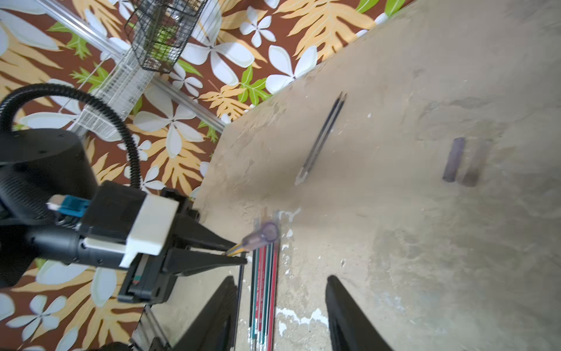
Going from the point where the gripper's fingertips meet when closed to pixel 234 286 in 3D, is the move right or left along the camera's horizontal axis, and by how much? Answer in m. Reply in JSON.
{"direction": "left", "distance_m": 0.021}

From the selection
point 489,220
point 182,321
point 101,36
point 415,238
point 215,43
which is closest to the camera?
point 489,220

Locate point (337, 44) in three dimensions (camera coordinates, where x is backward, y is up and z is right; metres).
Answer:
(-0.513, 0.317, 0.152)

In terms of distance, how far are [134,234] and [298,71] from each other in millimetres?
614

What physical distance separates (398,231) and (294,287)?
6.53 inches

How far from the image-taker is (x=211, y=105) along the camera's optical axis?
0.873 m

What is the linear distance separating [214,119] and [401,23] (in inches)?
30.66

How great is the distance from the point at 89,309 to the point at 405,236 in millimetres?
877

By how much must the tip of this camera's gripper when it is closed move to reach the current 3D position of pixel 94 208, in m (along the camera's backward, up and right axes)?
(-0.021, 0.032, -0.109)

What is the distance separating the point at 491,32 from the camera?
248 mm

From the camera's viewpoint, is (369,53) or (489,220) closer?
(489,220)

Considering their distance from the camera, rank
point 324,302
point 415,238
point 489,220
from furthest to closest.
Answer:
point 324,302 > point 415,238 > point 489,220

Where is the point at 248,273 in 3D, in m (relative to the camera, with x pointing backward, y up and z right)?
(-0.384, -0.179, -0.060)

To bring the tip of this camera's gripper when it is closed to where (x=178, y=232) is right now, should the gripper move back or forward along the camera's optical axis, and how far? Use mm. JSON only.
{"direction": "forward", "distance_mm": 98}

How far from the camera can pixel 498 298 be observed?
0.159m

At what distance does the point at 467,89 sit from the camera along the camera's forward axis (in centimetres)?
24.0

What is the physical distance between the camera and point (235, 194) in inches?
22.06

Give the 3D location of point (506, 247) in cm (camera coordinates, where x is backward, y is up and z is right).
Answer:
(-16.7, -5.8, 19.4)

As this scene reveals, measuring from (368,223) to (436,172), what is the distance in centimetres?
9.5

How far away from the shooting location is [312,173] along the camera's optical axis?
373 millimetres

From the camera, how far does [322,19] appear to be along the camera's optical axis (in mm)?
475

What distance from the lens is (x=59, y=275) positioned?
22.42 inches

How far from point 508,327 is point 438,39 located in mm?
341

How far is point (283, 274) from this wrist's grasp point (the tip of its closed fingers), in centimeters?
25.1

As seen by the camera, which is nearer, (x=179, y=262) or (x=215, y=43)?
(x=179, y=262)

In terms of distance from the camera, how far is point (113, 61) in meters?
0.715

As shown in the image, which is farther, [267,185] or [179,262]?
[267,185]
